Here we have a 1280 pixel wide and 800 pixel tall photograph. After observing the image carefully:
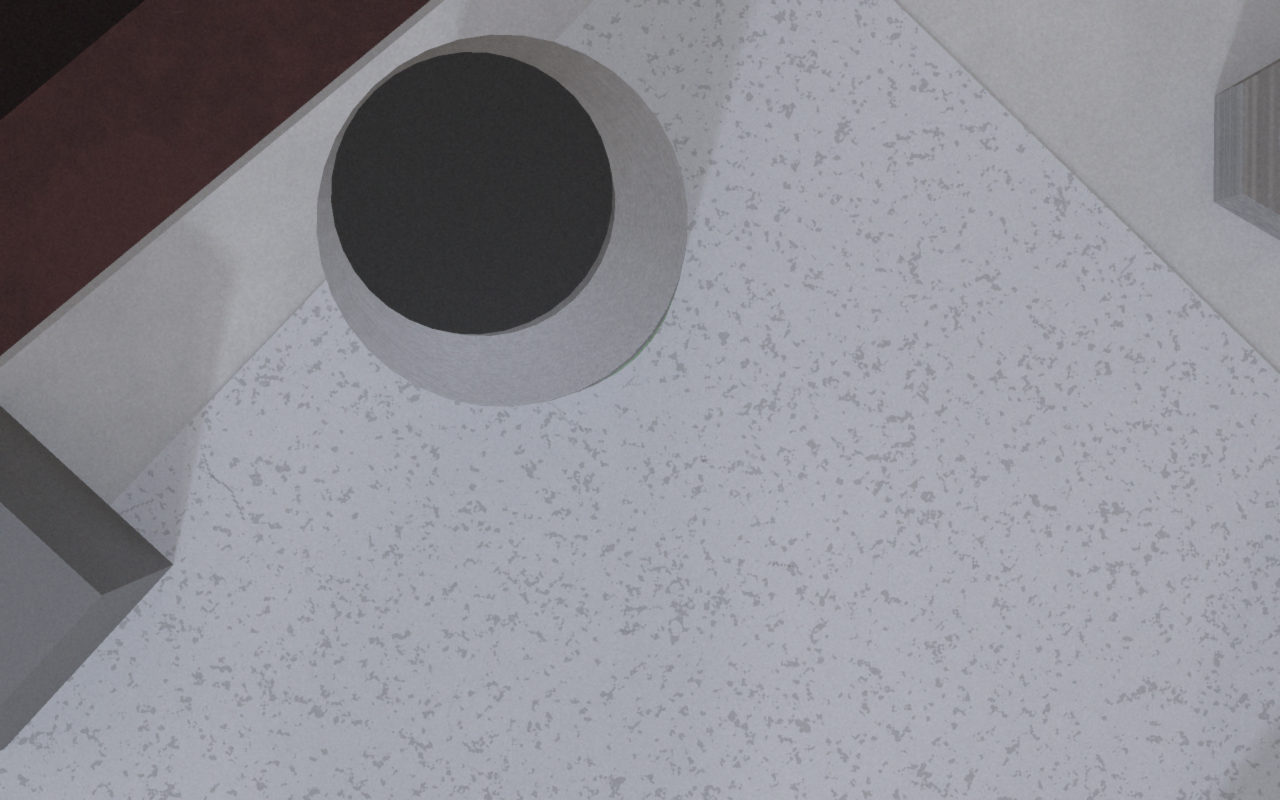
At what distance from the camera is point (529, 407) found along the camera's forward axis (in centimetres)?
33.8

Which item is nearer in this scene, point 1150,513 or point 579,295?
point 579,295

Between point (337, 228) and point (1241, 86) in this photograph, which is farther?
point (1241, 86)

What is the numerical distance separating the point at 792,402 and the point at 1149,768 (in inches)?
3.55

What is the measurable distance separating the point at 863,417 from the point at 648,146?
0.371 ft

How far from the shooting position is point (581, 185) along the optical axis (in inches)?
8.04

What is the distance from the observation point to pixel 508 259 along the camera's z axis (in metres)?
0.20

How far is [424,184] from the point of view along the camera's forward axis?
20.4 cm

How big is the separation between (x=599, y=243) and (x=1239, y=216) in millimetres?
172

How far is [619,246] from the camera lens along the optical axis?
0.23 m

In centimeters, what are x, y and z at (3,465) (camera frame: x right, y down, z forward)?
(-10.3, 1.1, 31.1)

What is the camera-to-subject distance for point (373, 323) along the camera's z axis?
237 millimetres

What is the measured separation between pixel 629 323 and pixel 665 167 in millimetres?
20

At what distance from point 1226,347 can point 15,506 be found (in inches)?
8.07

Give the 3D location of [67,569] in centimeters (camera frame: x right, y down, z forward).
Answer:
(-8.8, 2.6, 29.5)

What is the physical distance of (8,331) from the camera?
3.802 ft

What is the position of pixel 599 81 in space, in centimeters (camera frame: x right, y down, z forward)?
(-0.5, -3.9, 23.8)

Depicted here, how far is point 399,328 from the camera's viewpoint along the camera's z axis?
0.23 m

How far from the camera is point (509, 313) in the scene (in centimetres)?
20.5

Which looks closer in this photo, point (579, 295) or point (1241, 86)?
point (579, 295)

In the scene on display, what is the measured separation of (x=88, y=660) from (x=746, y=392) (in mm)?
125
